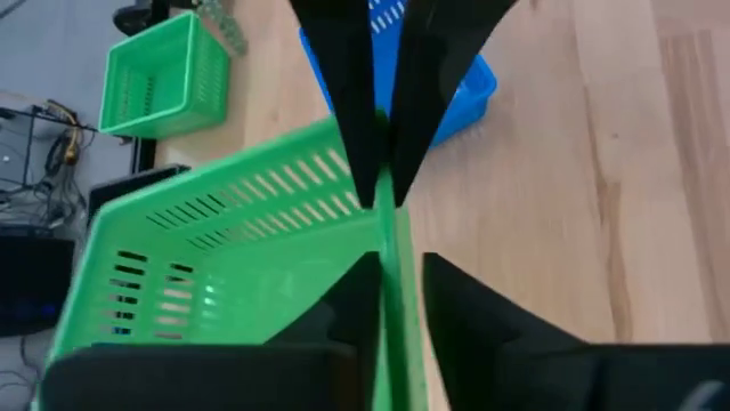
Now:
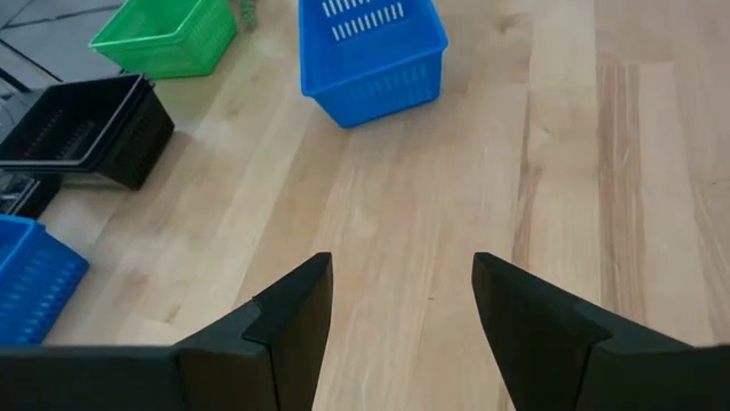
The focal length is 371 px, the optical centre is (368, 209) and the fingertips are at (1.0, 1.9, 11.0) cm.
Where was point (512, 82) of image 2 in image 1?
[563, 78]
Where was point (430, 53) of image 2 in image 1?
[480, 98]
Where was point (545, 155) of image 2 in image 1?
[621, 168]
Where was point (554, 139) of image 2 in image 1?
[627, 146]
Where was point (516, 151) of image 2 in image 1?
[587, 167]
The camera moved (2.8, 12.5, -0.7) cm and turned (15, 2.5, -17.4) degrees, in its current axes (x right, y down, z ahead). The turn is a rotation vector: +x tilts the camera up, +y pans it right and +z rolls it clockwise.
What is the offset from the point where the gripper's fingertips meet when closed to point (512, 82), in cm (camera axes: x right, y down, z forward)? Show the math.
In image 1: (563, 78)
Lens distortion: small
Without the rotation = (563, 78) rotated by (-15, -2.5, 17.4) degrees = (551, 238)
Parallax in y = 238 - 82 = 156 px
Pixels from centre = 238 - 209 = 29 px
Depth = (focal length * move down - pixels from centre * move ahead) / parallax = (371 * 12.5 - 29 * (-0.7)) / 156 = (4637.5 - (-20.3)) / 156 = 4657.8 / 156 = 29.9 cm
Right of the camera ~ 11.8 cm
Down from the camera ~ -10.3 cm
From the fingertips = (right, down, depth) - fingertips = (11.8, -10.3, 29.9) - (1.0, 1.9, 11.0) = (10.8, -12.2, 18.9) cm
Between the fingers? no
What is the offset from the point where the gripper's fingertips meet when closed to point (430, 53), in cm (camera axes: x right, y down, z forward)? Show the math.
In image 1: (480, 98)
Lens distortion: small
Without the rotation = (480, 98) rotated by (-15, -2.5, 17.4) degrees = (472, 232)
Parallax in y = 232 - 53 = 179 px
Pixels from centre = 232 - 209 = 23 px
Depth = (focal length * move down - pixels from centre * move ahead) / parallax = (371 * 12.5 - 23 * (-0.7)) / 179 = (4637.5 - (-16.1)) / 179 = 4653.6 / 179 = 26.0 cm
Right of the camera = (x - centre x) * depth / focal length = (430 - 368) * 26.0 / 371 = 4.3 cm
Down from the camera = (y - centre y) * depth / focal length = (53 - 209) * 26.0 / 371 = -10.9 cm
From the fingertips = (right, down, depth) - fingertips = (4.3, -10.9, 26.0) - (1.0, 1.9, 11.0) = (3.3, -12.8, 15.0) cm
Between the fingers? no
